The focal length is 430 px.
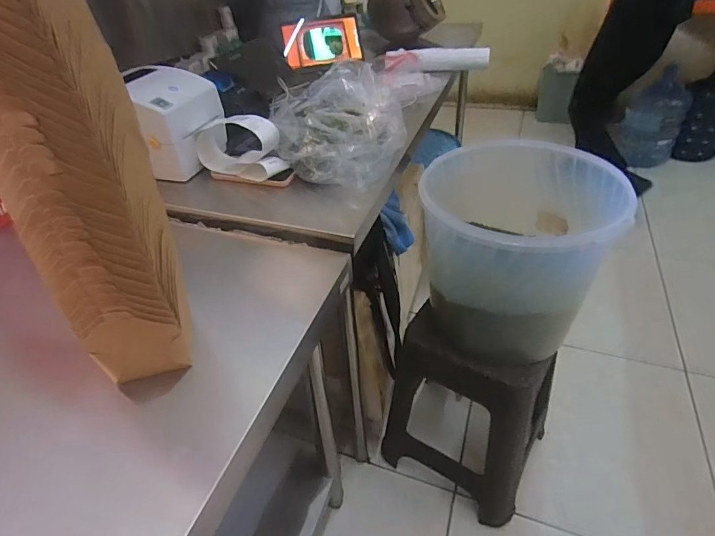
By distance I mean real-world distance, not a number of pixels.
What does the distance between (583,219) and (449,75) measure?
0.601 metres

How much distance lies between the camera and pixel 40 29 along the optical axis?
0.293 metres

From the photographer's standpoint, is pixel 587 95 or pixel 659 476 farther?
pixel 587 95

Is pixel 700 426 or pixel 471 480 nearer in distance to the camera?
pixel 471 480

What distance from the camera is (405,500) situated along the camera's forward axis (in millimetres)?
1151

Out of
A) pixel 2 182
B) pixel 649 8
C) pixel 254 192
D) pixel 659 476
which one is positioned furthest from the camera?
pixel 649 8

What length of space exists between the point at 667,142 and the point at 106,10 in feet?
8.708

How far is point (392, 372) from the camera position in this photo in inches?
43.29

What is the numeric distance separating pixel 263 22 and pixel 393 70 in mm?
567

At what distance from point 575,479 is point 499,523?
0.921ft

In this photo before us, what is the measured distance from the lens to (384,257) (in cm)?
94.8

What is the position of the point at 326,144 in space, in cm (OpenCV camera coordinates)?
(-5.7, -22.2, 77.3)

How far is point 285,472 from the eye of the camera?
1.038 meters

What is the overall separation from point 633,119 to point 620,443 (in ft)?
6.214

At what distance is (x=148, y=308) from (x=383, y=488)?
96.5cm

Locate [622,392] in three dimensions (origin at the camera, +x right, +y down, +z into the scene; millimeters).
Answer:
(760, 359, 1299)

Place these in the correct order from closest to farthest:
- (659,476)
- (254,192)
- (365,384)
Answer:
(254,192)
(365,384)
(659,476)

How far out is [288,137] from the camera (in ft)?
2.626

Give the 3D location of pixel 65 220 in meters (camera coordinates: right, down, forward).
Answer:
(-0.246, -0.040, 0.352)

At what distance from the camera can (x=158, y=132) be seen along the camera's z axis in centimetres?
74.8

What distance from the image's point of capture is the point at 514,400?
0.884m

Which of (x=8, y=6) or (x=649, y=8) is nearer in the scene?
(x=8, y=6)

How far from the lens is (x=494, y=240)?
2.225 ft
